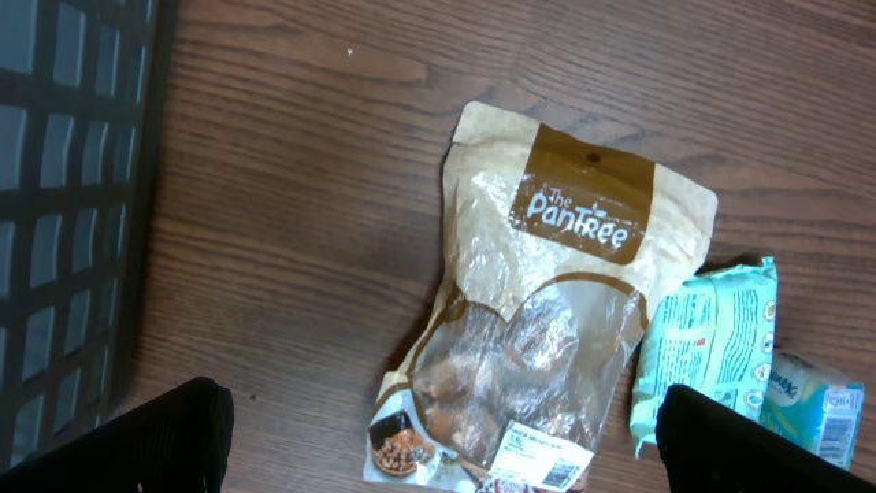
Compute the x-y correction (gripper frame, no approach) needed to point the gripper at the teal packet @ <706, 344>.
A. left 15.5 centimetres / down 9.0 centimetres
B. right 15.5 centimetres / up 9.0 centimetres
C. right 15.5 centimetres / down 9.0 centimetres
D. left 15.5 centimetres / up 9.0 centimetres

C

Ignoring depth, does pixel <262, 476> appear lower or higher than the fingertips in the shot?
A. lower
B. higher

A

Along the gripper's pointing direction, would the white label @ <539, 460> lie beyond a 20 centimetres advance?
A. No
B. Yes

A

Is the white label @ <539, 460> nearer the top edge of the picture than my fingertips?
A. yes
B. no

B

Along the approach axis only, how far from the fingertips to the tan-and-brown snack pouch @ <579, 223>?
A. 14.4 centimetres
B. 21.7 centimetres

A

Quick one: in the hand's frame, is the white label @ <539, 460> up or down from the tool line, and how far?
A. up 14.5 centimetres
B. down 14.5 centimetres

B

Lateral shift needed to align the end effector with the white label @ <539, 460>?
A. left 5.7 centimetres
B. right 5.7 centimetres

B

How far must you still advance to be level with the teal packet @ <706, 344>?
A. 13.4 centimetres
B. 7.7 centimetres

A

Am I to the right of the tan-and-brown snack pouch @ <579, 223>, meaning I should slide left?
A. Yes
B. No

B

